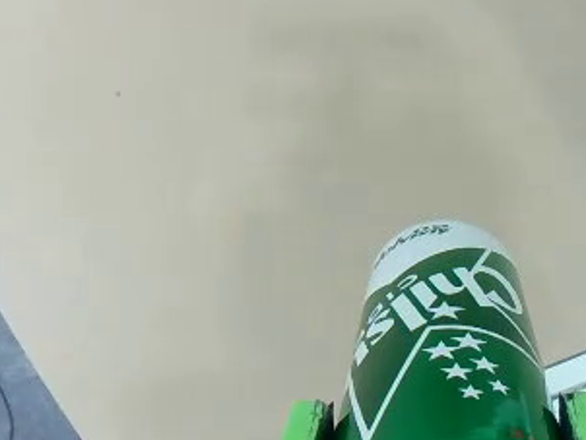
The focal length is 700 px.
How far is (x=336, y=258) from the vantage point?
39.6 cm

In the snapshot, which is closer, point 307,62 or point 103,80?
point 307,62

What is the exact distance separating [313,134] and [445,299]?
23.1 centimetres

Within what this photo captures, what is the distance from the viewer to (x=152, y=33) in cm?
38.5

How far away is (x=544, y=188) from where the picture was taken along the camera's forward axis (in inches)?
13.90

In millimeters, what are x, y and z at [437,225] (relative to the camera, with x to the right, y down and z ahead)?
(42, 2, 201)

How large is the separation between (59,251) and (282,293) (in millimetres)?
154

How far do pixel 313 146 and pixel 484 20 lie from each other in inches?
4.46

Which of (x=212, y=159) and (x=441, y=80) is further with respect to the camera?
(x=212, y=159)

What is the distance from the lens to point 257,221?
0.403 meters

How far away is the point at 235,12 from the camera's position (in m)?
0.368

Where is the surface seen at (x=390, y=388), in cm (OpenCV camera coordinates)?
(1.8, 3.2, 13.1)

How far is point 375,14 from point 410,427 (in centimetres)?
27.4

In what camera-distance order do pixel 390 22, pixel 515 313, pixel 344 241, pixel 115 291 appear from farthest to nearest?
1. pixel 115 291
2. pixel 344 241
3. pixel 390 22
4. pixel 515 313

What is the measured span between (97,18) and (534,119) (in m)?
0.252

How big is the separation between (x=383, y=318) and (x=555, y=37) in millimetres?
230

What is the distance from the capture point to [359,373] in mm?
149

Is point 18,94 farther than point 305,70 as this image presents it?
Yes

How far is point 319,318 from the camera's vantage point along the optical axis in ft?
1.347

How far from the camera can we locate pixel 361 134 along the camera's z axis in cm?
37.1

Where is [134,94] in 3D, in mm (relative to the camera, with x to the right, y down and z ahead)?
(-92, -73, 398)

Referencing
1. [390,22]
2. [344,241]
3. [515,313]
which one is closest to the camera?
[515,313]

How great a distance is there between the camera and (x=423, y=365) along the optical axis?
0.435 feet
